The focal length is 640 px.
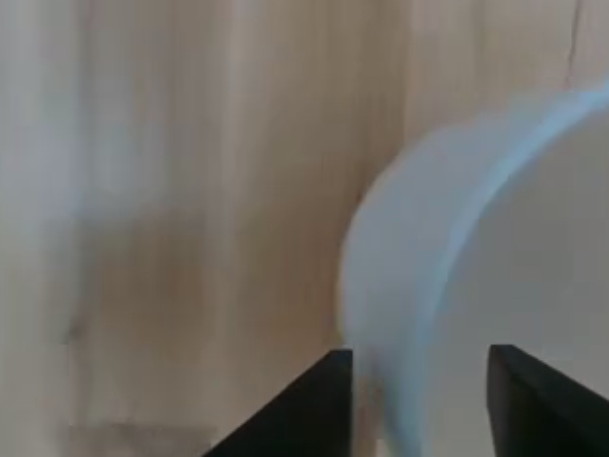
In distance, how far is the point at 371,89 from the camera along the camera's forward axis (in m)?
0.16

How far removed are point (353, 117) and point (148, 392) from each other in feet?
0.28

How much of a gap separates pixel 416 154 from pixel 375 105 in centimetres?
1.6

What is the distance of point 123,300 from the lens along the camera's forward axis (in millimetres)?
160

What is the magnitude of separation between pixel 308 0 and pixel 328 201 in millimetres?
48

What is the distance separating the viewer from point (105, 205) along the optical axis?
0.518 ft

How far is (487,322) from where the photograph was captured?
164 mm

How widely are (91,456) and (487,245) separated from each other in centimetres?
11.4

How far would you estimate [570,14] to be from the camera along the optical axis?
0.527ft

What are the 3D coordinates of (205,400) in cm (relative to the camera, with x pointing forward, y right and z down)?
(16.4, -2.5, 4.4)

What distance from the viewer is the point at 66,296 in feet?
0.52

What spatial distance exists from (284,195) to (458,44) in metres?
0.06

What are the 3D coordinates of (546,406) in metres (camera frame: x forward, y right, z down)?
(0.077, 0.031, 0.022)

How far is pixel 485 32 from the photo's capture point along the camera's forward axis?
0.524 feet

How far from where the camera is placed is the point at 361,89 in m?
0.16

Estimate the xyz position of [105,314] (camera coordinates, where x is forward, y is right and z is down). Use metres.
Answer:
(0.160, -0.048, 0.021)

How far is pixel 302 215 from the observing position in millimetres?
161
